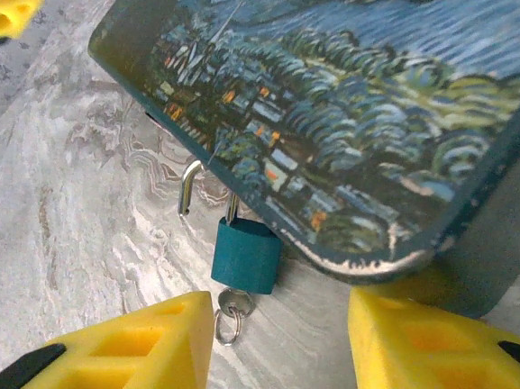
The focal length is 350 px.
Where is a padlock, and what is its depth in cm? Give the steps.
Position in the image: (249, 249)
Opposite edges: (217, 238), (280, 250)
Size in pixels = sqrt((280 - 217)**2 + (250 - 238)**2) = 64 px
Physical size ~ 2.4 cm
Depth = focal length * physical size / size in pixels = 350 * 2.4 / 64 = 13.1 cm
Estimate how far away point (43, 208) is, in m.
0.294
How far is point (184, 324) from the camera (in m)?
0.072
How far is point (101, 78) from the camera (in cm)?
34.5
